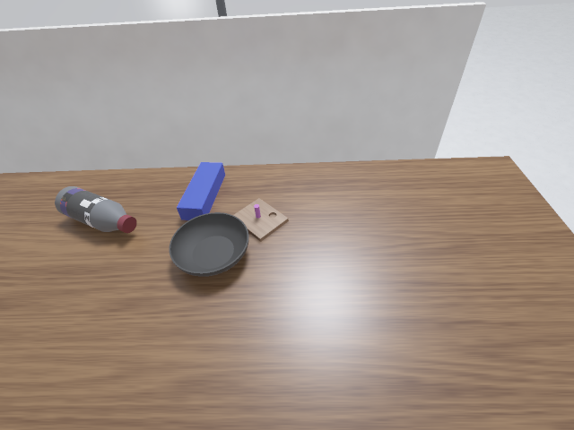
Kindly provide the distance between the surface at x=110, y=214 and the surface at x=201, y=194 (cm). 16 cm
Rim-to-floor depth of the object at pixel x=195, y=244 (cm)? 3 cm
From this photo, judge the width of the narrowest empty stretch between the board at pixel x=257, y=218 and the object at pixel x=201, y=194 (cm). 5 cm
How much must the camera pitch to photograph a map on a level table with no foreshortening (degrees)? 45°
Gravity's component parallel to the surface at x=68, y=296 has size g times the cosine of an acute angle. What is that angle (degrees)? 90°
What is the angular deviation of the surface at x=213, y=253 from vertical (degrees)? 90°
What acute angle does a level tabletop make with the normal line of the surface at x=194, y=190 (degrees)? 90°
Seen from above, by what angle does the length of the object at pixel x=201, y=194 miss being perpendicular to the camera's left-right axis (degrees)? 10°
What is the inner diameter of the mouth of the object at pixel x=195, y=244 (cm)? 12 cm
